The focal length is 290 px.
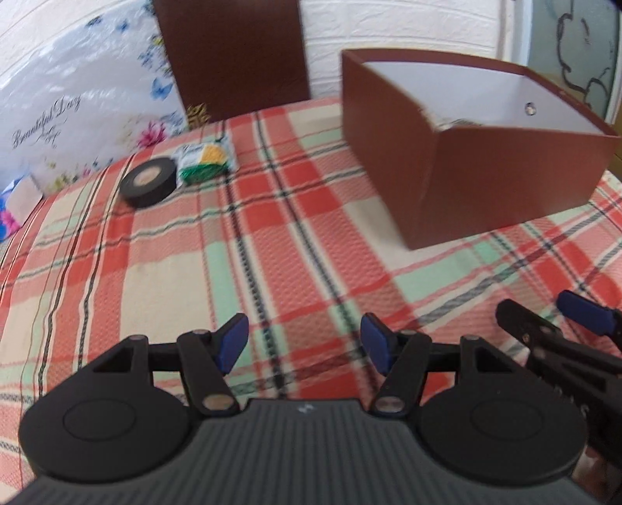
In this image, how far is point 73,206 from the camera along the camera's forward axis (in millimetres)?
305

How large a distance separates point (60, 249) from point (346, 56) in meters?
0.371

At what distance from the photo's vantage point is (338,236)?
222mm

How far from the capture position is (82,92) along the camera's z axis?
0.293 metres

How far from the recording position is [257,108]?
41.8cm

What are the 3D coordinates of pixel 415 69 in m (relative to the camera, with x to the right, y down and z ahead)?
(0.123, -0.199, 0.256)

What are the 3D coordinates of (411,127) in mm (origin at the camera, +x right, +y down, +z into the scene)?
(66, -75, 157)

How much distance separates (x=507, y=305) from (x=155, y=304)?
23.7 cm

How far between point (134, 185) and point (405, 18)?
1.703 ft

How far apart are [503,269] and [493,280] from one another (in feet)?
0.053

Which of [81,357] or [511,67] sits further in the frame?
[511,67]

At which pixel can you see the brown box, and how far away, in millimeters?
(501,182), 161 millimeters

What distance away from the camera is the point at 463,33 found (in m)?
0.404

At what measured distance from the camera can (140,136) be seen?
1.257 feet

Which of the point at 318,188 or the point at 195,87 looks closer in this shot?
the point at 318,188

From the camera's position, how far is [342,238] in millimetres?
220

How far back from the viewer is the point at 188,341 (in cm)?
8.9

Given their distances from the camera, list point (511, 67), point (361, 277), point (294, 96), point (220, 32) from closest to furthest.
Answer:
point (361, 277), point (511, 67), point (220, 32), point (294, 96)
